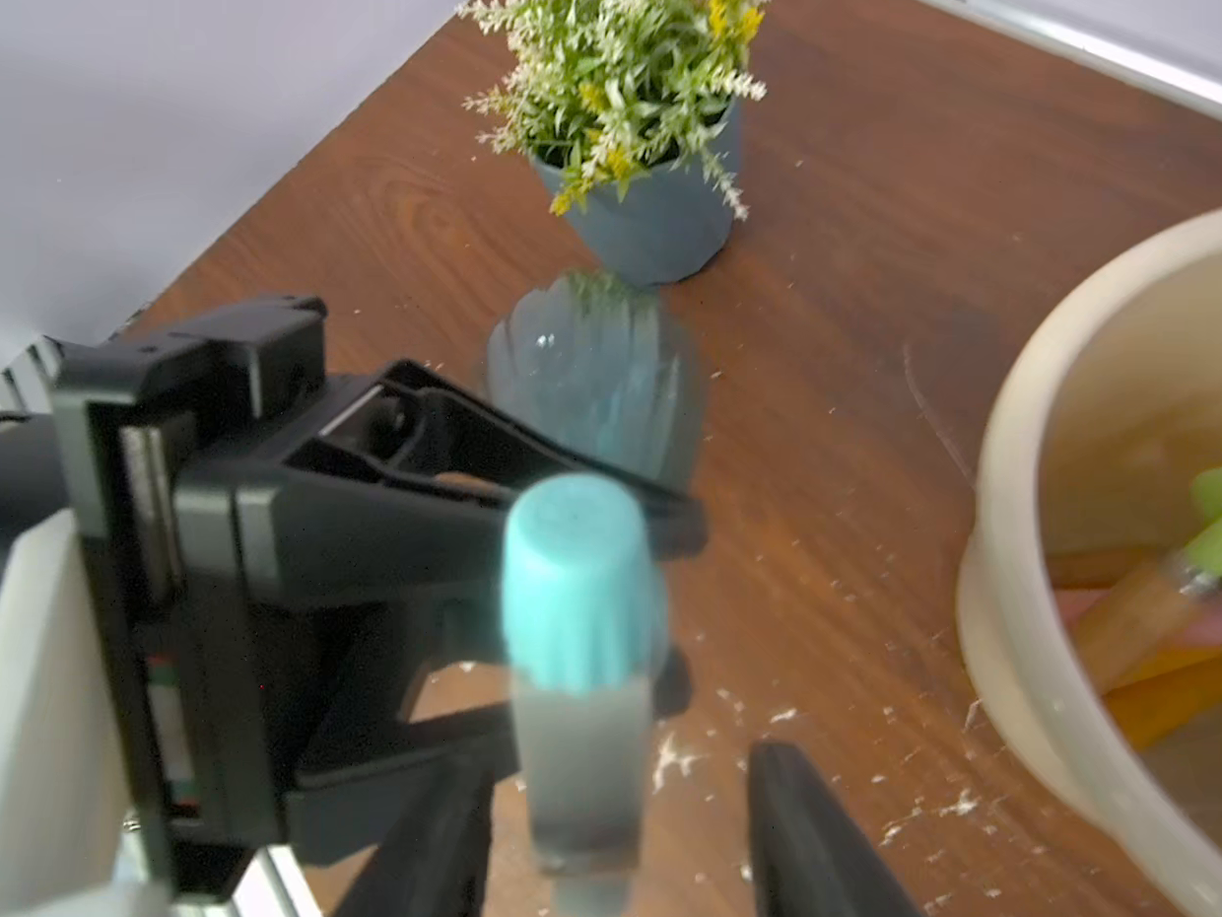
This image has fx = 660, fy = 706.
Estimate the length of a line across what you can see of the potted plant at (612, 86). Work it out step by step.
True size ≈ 14.6 cm
Edges: (496, 116), (748, 53)
Size in pixels = √((748 − 496)² + (116 − 53)²) = 260 px
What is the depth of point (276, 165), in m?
0.672
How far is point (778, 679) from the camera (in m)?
0.362
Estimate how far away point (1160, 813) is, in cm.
17.1
